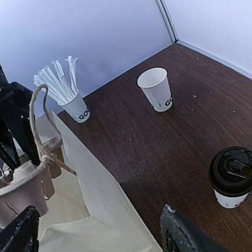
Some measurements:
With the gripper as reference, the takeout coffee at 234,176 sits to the right.
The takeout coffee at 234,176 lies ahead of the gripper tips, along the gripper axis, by 119mm.
